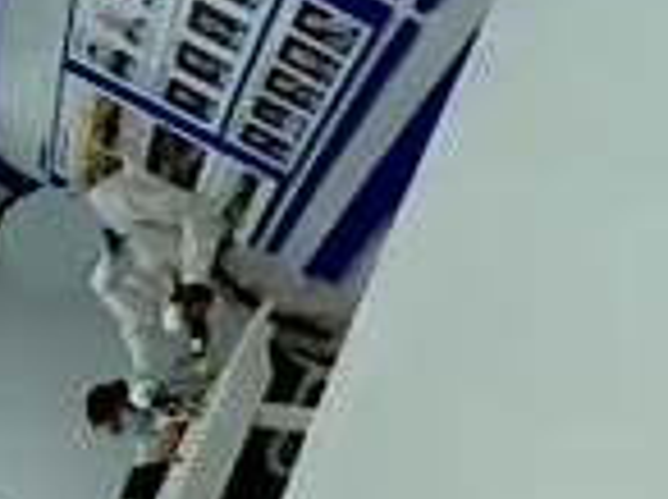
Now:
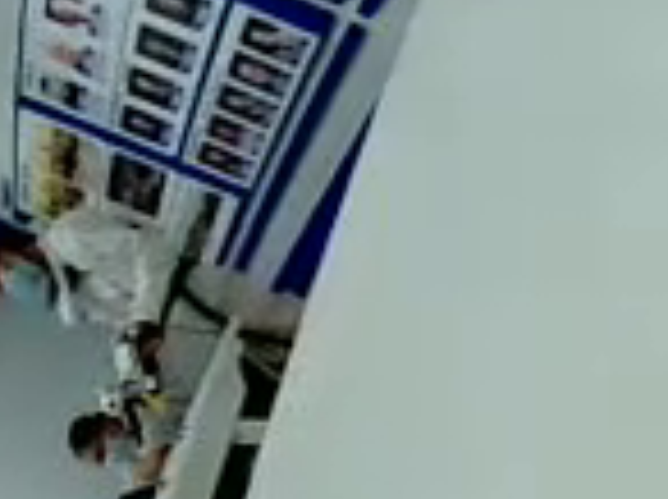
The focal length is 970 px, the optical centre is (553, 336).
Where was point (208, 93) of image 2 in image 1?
[256, 74]
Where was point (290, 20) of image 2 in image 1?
[345, 8]
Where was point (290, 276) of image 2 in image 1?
[323, 263]
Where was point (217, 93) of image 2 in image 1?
[265, 75]
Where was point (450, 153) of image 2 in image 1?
[543, 156]
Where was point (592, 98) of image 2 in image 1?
out of view
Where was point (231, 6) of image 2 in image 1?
out of view
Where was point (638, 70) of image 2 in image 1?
out of view
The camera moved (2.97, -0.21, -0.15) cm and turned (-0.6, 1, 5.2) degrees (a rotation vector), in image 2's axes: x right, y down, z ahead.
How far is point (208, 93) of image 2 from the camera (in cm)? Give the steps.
Match in image 1: (256, 74)
Lens distortion: too large to triangulate
Depth by eye ≈ 319.8 cm
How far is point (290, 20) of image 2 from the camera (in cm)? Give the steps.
Match in image 1: (345, 8)
Lens distortion: too large to triangulate
Depth by eye ≈ 287.5 cm
